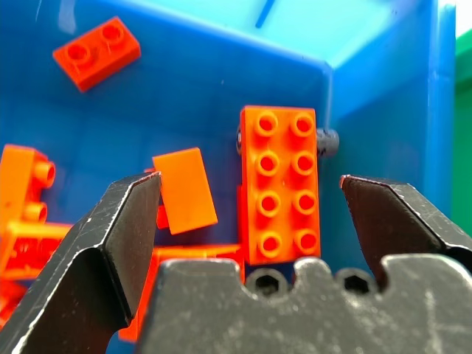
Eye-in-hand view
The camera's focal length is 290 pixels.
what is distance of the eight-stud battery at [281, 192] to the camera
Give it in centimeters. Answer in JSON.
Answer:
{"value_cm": 12.6}
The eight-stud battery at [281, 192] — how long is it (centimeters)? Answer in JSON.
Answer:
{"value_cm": 6.8}
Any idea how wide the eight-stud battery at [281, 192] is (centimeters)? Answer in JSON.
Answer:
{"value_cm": 3.4}
